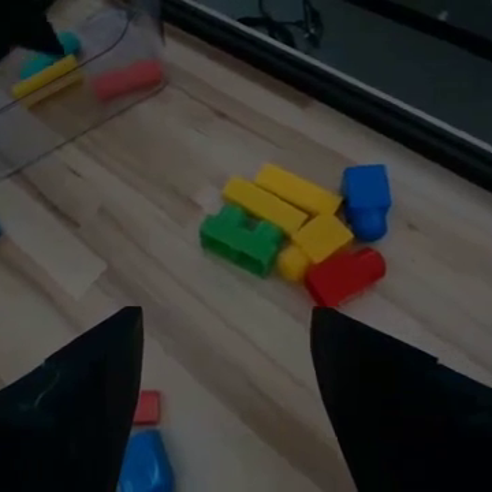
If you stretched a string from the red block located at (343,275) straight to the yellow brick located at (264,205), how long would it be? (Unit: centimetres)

9.1 cm.

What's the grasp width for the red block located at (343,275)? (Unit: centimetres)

3.5 cm.

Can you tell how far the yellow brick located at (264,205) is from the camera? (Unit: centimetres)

38.4 cm.

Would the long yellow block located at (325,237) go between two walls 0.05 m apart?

Yes.

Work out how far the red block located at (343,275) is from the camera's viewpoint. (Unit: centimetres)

33.7 cm.

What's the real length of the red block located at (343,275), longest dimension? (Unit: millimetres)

62 mm.

